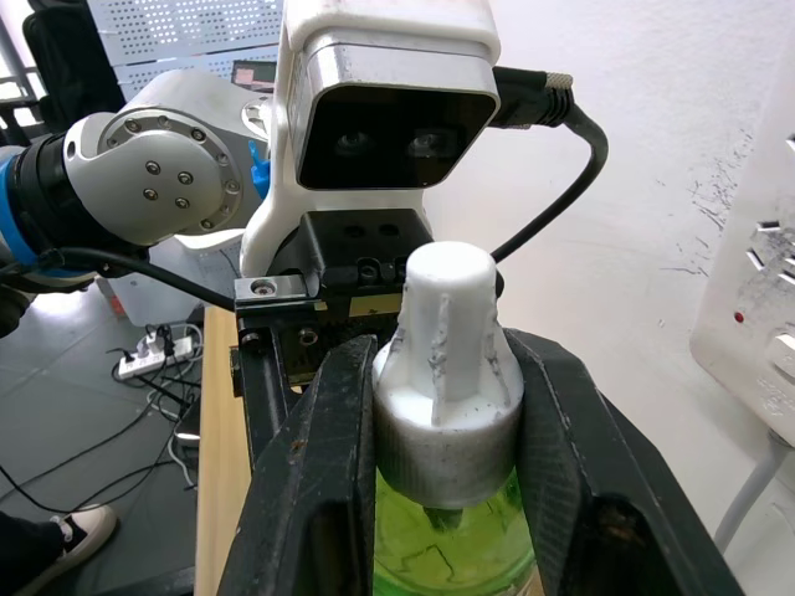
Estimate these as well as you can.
Input: Does the white cap @ (449, 384) come in narrower than 1 cm? Reply YES or NO.
Output: NO
Input: Relative to the photo, should the white cap @ (449, 384) be pushed down or up so it arrives at the green liquid bottle?
Output: Down
